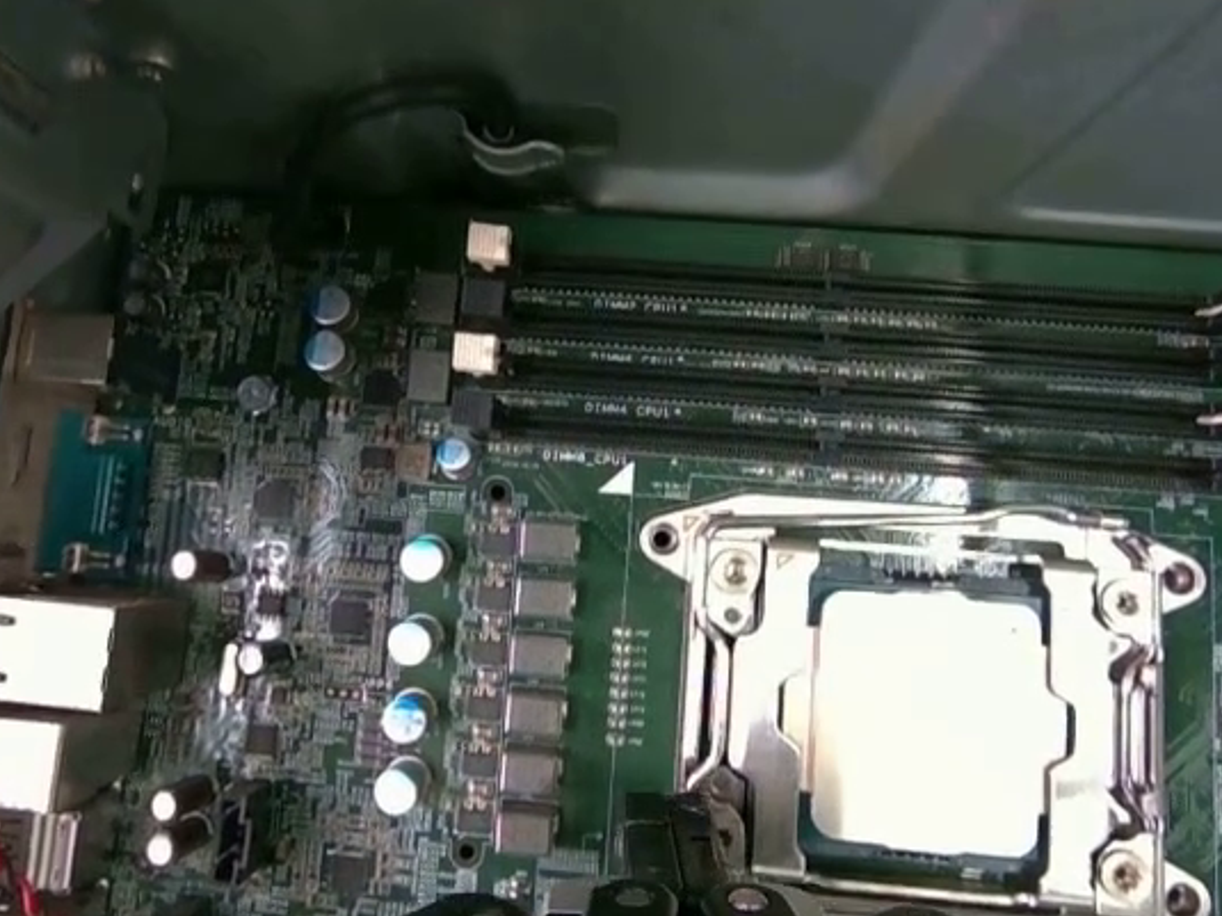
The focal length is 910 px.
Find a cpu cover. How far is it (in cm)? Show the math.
Pixel: (743, 661)
Endpoints: (683, 700), (1160, 727)
Span in the image = √((1160 - 683)² + (727 - 700)²) = 478 px
Real span ≈ 8.3 cm
Distance from the camera = focal length · real span / span in the image = 910 · 8.3 / 478 = 15.8 cm
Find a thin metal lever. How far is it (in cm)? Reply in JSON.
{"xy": [917, 517], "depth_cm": 16.7}
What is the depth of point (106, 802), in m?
0.17
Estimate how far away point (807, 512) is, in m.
0.17
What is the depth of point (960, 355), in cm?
17.1
